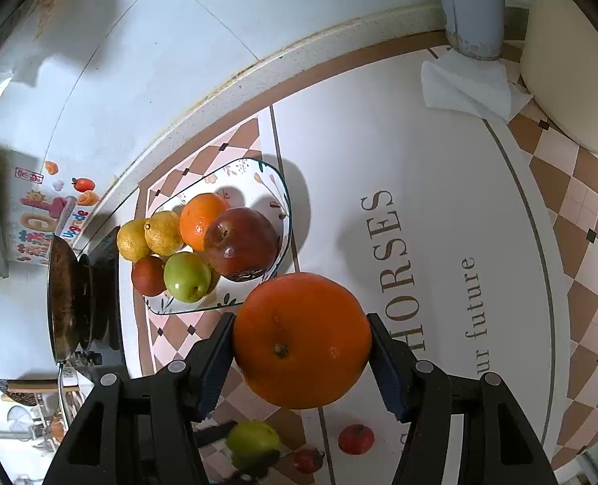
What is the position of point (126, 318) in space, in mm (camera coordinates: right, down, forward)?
(-344, 147, 391)

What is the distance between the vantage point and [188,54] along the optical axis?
0.744 ft

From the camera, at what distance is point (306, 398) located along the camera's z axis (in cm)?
8.1

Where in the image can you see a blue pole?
[472, 16]

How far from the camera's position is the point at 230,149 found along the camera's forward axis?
318mm

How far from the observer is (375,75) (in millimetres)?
237

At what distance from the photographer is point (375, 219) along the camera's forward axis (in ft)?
0.695

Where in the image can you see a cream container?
(571, 61)

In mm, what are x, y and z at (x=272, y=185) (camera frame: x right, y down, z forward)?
(-26, -57, 244)

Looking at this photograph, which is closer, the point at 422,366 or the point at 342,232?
the point at 422,366

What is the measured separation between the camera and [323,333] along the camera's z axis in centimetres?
8.3

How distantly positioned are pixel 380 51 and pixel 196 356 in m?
0.361

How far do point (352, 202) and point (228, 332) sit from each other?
0.553 feet

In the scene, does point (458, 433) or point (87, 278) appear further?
point (87, 278)

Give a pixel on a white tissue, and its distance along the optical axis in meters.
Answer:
[466, 85], 0.173 meters

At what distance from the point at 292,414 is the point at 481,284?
216mm

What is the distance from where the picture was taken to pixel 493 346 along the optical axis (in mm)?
143

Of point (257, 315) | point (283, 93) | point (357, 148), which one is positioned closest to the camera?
point (257, 315)

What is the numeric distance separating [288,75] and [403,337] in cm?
34.4

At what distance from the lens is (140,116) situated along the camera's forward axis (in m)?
0.298

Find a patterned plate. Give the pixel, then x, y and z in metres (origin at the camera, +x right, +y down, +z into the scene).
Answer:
[286, 221], at (-0.011, -0.019, 0.222)

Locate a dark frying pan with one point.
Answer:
[63, 302]
